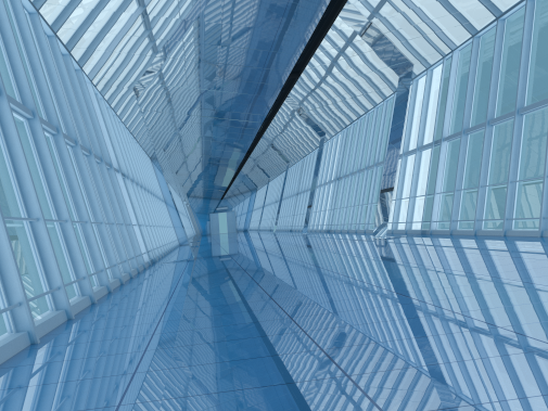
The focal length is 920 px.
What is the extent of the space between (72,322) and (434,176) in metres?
33.3

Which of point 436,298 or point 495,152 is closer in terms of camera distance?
point 436,298

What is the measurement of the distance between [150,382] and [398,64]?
1932 cm

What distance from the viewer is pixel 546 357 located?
14.7 feet

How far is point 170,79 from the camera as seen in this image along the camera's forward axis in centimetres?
2198

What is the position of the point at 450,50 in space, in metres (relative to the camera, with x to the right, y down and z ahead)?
(4.61, -3.87, 23.98)

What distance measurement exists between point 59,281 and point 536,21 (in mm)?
30806

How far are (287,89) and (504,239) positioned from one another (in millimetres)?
7786

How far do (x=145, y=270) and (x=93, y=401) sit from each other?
15952 millimetres

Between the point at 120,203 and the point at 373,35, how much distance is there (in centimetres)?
750

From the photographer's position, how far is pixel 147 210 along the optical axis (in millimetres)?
24188

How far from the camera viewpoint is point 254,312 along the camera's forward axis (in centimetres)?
822

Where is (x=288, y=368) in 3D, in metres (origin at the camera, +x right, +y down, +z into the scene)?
(0.07, 0.75, 5.03)

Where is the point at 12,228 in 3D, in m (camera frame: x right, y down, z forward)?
(-4.86, 0.34, 18.38)

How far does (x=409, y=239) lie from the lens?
877 inches

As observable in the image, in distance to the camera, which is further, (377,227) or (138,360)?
(377,227)

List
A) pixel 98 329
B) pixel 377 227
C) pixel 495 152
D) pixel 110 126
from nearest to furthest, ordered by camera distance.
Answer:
pixel 98 329 < pixel 110 126 < pixel 377 227 < pixel 495 152

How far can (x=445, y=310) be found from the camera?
678cm

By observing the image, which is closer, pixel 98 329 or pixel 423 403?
pixel 423 403

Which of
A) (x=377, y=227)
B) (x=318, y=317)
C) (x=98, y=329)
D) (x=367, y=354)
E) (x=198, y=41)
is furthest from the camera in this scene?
(x=377, y=227)

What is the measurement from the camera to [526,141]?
113 ft

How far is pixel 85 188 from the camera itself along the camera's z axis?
15673 millimetres

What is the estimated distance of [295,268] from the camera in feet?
48.2
